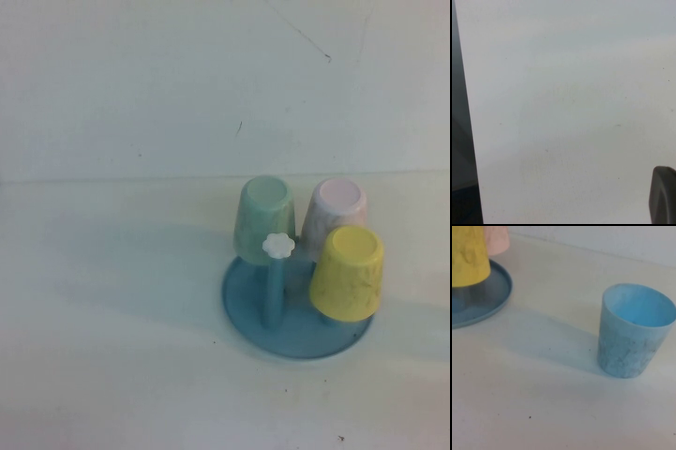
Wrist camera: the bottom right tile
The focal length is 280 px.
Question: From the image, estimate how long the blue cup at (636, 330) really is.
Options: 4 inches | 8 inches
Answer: 4 inches

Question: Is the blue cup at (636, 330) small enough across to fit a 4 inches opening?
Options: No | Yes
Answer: Yes

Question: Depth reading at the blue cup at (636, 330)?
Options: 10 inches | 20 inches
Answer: 10 inches

